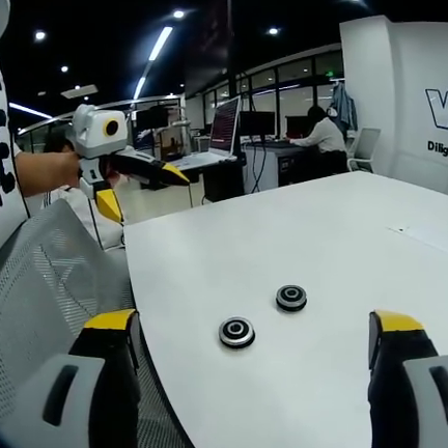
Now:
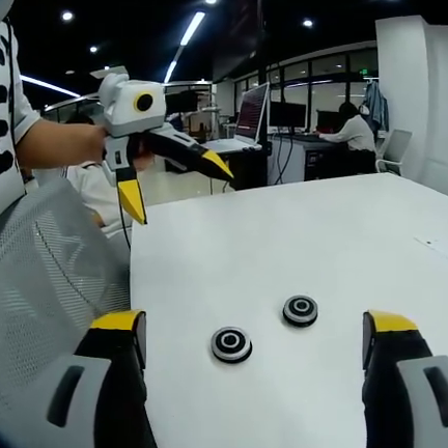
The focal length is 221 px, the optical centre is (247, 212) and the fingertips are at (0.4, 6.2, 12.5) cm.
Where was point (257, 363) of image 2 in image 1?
[260, 347]
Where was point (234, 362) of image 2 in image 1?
[240, 347]
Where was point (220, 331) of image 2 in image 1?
[226, 321]
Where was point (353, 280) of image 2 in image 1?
[334, 269]
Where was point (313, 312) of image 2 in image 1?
[302, 298]
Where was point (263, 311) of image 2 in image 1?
[258, 301]
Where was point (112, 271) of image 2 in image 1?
[116, 284]
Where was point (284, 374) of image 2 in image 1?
[286, 352]
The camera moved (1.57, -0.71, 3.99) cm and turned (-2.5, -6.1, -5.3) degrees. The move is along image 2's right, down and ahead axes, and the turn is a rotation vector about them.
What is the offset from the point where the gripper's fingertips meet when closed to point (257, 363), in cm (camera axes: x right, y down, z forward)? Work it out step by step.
In image 1: (260, 347)
Lens distortion: too large to triangulate
Depth ≈ 18.9 cm
Right of the camera ≈ 1.1 cm
Down from the camera ≈ 15.6 cm
From the fingertips = (right, down, depth) − fingertips = (1.1, 15.6, 18.9) − (0.4, 6.2, 12.5) = (0.7, 9.4, 6.4) cm
Between the fingers? no
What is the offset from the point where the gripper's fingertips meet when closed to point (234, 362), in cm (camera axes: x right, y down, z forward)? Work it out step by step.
In image 1: (240, 347)
Lens distortion: too large to triangulate
Depth ≈ 18.4 cm
Right of the camera ≈ -1.3 cm
Down from the camera ≈ 15.0 cm
From the fingertips = (right, down, depth) − fingertips = (-1.3, 15.0, 18.4) − (0.4, 6.2, 12.5) = (-1.7, 8.8, 5.9) cm
Between the fingers? no
